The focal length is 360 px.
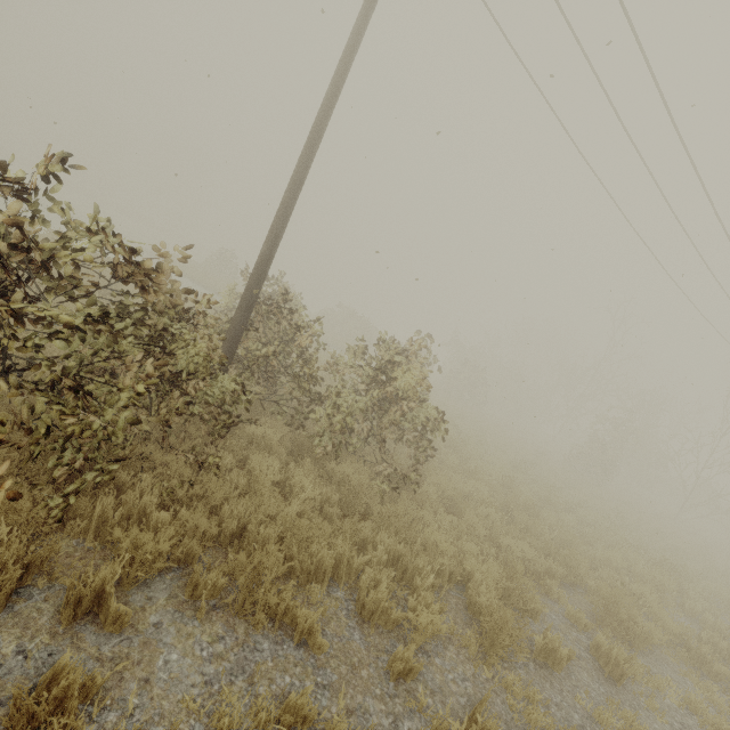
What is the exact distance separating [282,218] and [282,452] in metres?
4.14

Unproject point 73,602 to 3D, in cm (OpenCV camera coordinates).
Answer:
(-207, 169, 259)

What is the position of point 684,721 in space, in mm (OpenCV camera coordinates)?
(4331, 4826, 4941)

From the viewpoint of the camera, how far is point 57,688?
6.84 feet

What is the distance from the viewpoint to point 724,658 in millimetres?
7383

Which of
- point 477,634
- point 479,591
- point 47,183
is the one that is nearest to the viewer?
point 47,183

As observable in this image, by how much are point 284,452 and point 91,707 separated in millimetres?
4003

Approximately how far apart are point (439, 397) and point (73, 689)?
78.5ft

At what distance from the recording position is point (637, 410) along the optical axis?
26.5 meters

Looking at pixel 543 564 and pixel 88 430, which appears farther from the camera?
pixel 543 564

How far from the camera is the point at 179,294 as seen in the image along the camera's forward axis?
3881mm

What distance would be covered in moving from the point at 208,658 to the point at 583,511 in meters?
13.5

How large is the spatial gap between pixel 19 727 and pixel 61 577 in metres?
1.02

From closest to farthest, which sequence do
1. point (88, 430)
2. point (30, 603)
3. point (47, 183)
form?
point (30, 603), point (47, 183), point (88, 430)

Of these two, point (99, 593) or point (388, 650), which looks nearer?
point (99, 593)

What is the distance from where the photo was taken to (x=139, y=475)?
4062 mm

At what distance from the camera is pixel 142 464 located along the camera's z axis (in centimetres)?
429

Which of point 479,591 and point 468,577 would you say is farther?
point 468,577

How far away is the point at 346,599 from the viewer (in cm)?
411

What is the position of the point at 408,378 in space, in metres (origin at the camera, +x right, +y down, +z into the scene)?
(0.82, 0.25, 6.84)

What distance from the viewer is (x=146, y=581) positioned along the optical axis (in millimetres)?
3211

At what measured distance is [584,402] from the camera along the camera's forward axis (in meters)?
31.2
